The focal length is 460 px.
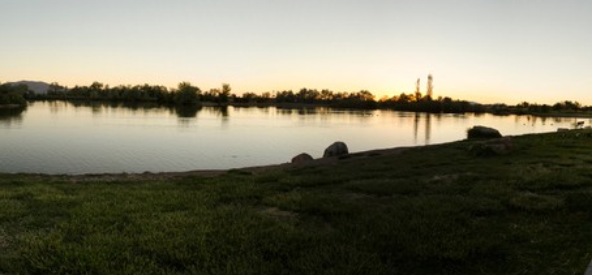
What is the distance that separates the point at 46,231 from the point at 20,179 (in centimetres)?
1177

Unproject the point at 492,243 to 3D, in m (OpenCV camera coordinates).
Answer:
(2.73, 1.47, 6.44)

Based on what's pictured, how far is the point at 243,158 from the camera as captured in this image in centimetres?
3593

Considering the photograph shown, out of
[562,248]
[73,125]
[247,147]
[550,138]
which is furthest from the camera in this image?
[73,125]

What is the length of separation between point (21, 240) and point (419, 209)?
21.5ft

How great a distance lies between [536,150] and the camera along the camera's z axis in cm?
2113

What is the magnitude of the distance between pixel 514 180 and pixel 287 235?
25.3 ft

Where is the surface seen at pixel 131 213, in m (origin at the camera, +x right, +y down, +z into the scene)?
(-3.13, 1.43, 8.97)

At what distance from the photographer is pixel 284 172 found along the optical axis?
56.7 feet

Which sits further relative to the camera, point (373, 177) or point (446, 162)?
point (446, 162)

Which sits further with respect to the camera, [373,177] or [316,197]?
[373,177]

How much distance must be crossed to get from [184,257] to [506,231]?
485 centimetres

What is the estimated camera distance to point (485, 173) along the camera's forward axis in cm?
1350

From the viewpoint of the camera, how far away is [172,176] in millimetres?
19741

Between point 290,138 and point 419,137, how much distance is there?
1759cm

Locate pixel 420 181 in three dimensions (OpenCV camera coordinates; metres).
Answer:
(3.34, 1.19, 12.41)

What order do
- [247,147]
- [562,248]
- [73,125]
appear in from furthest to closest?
[73,125], [247,147], [562,248]

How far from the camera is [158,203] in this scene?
9928mm

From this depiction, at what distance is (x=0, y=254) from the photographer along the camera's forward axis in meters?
6.50

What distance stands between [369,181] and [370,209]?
375cm

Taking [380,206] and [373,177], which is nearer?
[380,206]

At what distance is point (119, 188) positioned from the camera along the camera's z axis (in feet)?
43.0

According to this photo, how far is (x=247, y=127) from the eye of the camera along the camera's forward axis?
241 feet
